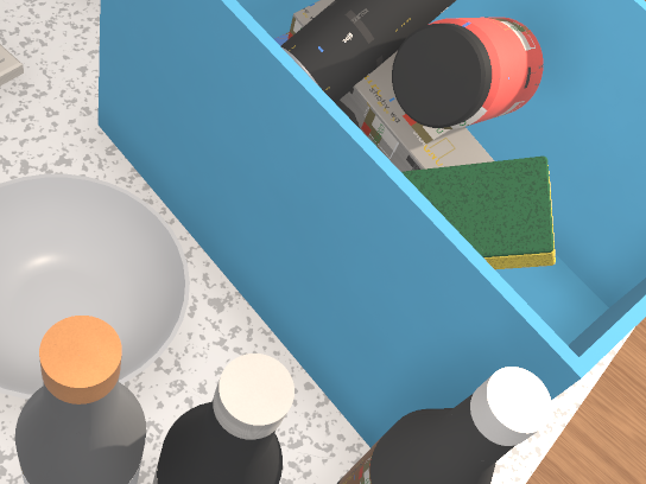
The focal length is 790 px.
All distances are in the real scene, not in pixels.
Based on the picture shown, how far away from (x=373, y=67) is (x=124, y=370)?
0.859ft

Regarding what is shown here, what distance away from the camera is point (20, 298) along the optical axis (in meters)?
0.54

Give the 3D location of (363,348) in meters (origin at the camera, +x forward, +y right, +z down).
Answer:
(0.494, 0.026, 0.067)

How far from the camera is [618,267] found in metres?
0.64

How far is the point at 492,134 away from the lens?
0.68 meters

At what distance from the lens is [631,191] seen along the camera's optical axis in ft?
1.97

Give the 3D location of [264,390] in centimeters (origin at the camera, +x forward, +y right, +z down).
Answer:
(30.7, -2.3, 5.8)

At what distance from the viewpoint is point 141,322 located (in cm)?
54.5

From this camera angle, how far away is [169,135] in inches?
21.87

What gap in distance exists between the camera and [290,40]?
20.99 inches

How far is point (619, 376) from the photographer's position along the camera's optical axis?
5.244ft

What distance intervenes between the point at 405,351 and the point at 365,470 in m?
0.07

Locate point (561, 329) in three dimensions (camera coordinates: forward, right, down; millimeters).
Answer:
(646, 194, 71)

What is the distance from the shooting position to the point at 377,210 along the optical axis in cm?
41.7
